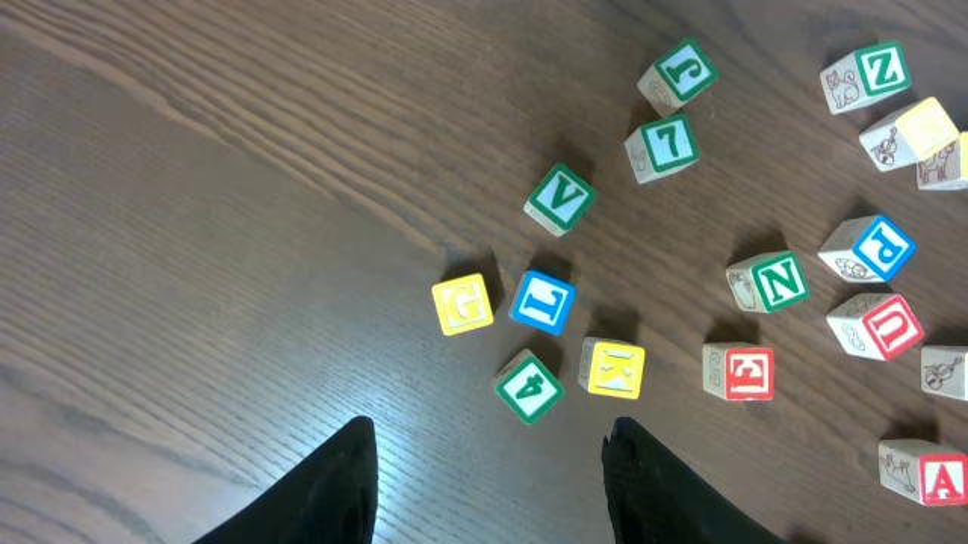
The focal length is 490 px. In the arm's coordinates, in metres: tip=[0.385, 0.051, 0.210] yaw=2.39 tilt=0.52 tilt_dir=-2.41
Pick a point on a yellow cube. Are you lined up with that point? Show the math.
Yellow cube: pixel (462, 302)
Where the gripper would land: (468, 345)
Gap right in the image: about -0.004 m
Gap up in the image: about 0.028 m
Image right, in the arm's axes = (cos(yaw), sin(yaw)) = (cos(2.39), sin(2.39)) = (-0.731, 0.683)
Image up, in the arm's axes = (-sin(yaw), cos(yaw)) = (-0.683, -0.731)
Move = gap right * image right + gap up * image up = -0.004 * (-0.731, 0.683) + 0.028 * (-0.683, -0.731) = (-0.016, -0.023) m
Goal = tip + move = (0.385, 0.051) + (-0.016, -0.023) = (0.369, 0.028) m
Distance to move = sqrt((-0.016)^2 + (-0.023)^2) = 0.028 m
Lined up (within 0.02 m)? 0.028 >= 0.02, so no
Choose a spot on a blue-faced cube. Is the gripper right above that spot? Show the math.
Blue-faced cube: pixel (868, 248)
Where the gripper would land: (468, 345)
Gap right in the image: about 0.237 m
Gap up in the image: about 0.063 m
Image right, in the arm's axes = (cos(yaw), sin(yaw)) = (cos(2.39), sin(2.39)) = (-0.731, 0.683)
Image up, in the arm's axes = (-sin(yaw), cos(yaw)) = (-0.683, -0.731)
Move = gap right * image right + gap up * image up = 0.237 * (-0.731, 0.683) + 0.063 * (-0.683, -0.731) = (-0.216, 0.116) m
Goal = tip + move = (0.385, 0.051) + (-0.216, 0.116) = (0.169, 0.167) m
Distance to move = sqrt((-0.216)^2 + 0.116^2) = 0.245 m
Lined up (within 0.02 m)? 0.245 >= 0.02, so no
